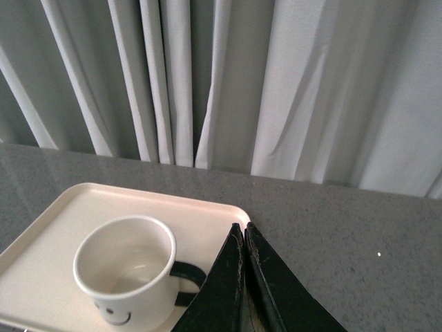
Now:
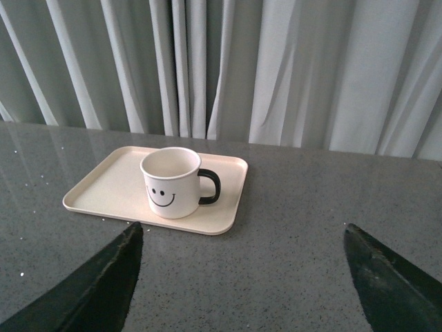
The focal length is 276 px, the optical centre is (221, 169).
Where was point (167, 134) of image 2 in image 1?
[143, 159]
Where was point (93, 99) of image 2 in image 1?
[42, 112]
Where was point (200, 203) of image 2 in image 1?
[178, 303]
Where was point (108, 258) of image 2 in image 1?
on the gripper
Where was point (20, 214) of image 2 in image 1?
out of view
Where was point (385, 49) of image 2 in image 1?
out of view
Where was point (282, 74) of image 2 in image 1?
[303, 90]
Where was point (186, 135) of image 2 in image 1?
[167, 161]
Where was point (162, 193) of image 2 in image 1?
[110, 311]
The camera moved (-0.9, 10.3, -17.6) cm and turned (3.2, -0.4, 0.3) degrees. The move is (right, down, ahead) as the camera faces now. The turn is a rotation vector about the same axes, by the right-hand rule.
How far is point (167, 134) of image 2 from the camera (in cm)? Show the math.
Same point in image 1: (143, 159)
Lens distortion: small
With the camera's turn undone = (143, 159) rotated by (-3.2, 0.4, -0.3) degrees = (145, 175)
Parallax in y = 175 − 134 = 41 px
Pixels from centre = 175 − 169 = 6 px
Depth = (focal length × move down − pixels from centre × move ahead) / parallax = (276 × 10.3 − 6 × (-17.6)) / 41 = (2842.8 − (-105.6)) / 41 = 2948.4 / 41 = 71.9 cm
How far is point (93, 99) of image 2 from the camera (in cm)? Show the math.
Same point in image 1: (42, 112)
Lens distortion: small
With the camera's turn undone = (42, 112) rotated by (-3.2, 0.4, -0.3) degrees = (46, 129)
Parallax in x = 46 − 93 = -47 px
Pixels from centre = 46 − 221 = -175 px
Depth = (focal length × move right − pixels from centre × move ahead) / parallax = (276 × (-0.9) − (-175) × (-17.6)) / (-47) = (-248.4 − 3080) / (-47) = -3328.4 / (-47) = 70.8 cm
